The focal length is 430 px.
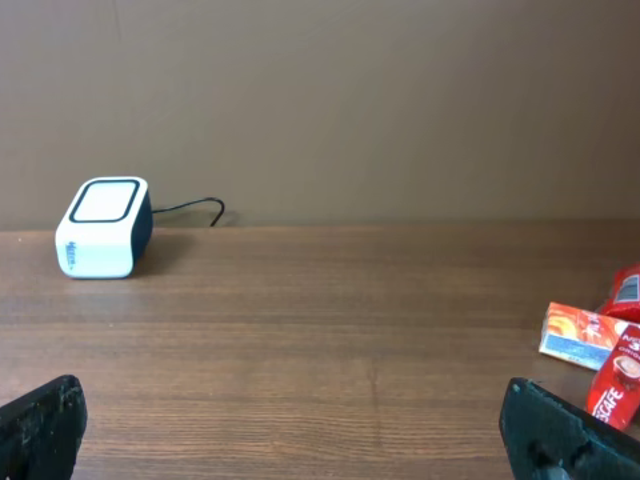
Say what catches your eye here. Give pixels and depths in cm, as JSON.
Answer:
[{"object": "back wall", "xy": [198, 211], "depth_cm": 62.8}, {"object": "orange packet", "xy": [586, 332], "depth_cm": 37.5}, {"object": "red stick packet", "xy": [626, 374], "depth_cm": 33.0}]

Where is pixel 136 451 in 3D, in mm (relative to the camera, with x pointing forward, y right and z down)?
(289, -126, 146)

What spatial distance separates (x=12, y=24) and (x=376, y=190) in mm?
515

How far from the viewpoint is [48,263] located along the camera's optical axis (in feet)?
1.736

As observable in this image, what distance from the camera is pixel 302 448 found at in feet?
0.969

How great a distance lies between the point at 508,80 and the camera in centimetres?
56.6

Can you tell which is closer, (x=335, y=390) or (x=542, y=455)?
(x=542, y=455)

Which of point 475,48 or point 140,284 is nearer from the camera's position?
point 140,284

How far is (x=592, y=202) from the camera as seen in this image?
64.3cm

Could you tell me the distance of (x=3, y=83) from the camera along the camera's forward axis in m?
0.539

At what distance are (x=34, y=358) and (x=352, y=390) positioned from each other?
0.284m

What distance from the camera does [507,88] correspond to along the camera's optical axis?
1.872 feet

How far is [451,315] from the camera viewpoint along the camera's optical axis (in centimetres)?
43.5

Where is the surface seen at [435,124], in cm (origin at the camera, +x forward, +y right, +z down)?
(58.7, 15.3, -15.4)

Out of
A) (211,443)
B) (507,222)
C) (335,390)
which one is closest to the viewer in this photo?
(211,443)

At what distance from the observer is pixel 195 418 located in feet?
1.035

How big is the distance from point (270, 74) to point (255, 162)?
118 millimetres

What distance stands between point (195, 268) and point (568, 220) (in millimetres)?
532
